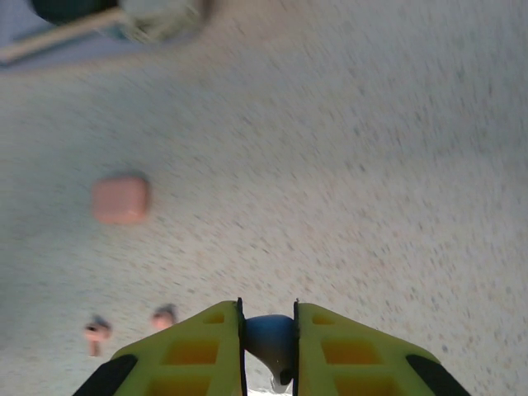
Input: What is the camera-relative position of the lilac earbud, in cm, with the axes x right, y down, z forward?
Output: 0.1, 3.6, 8.3
